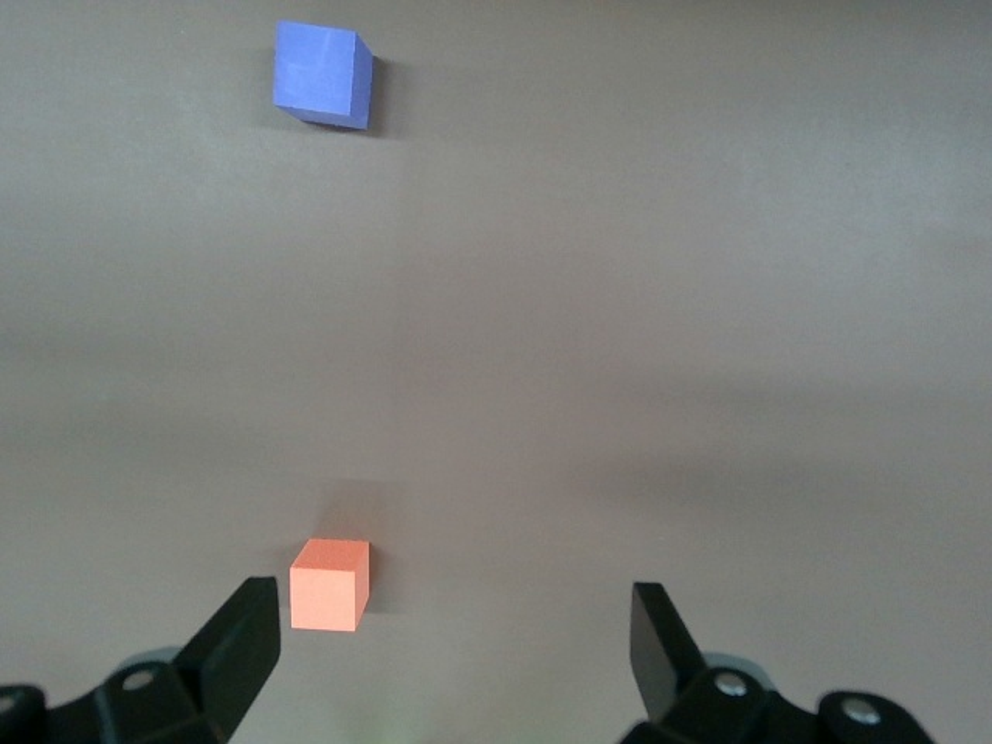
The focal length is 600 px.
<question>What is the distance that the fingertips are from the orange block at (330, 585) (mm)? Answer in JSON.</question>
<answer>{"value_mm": 431}</answer>
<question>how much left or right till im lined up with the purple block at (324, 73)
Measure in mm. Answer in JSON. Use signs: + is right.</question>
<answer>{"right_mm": -119}</answer>
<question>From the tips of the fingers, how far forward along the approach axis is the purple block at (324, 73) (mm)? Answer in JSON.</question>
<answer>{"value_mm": 322}</answer>
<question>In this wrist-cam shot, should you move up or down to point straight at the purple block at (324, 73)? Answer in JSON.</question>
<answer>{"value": "up"}</answer>
